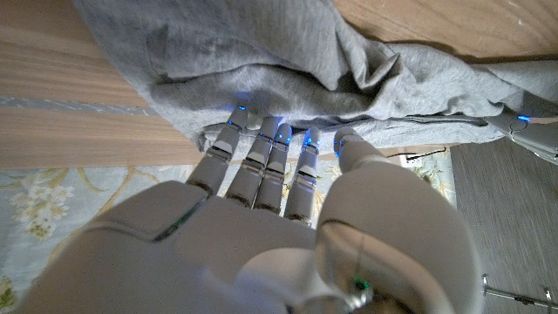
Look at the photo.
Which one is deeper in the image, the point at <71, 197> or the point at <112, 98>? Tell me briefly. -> The point at <71, 197>.
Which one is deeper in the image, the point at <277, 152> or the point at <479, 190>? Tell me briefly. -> The point at <479, 190>.
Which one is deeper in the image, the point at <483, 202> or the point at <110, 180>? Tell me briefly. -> The point at <483, 202>.
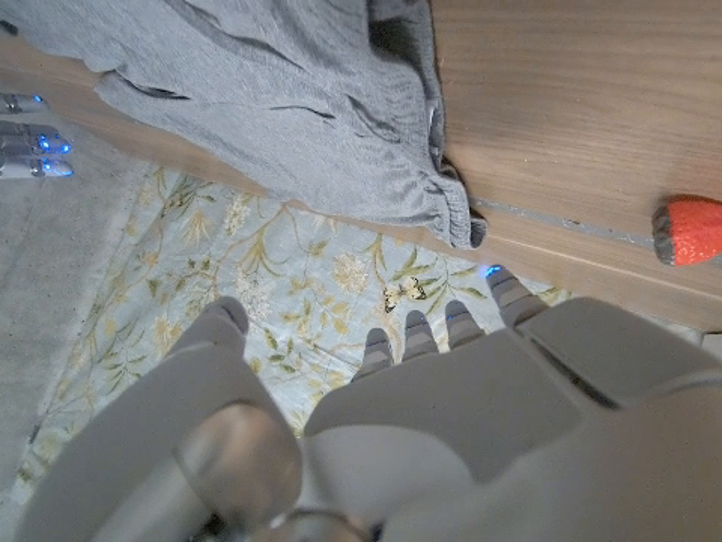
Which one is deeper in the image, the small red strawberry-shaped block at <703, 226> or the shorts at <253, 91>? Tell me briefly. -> The shorts.
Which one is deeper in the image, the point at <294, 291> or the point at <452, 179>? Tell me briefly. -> The point at <294, 291>.
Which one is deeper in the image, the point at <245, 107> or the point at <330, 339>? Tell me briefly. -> The point at <330, 339>.
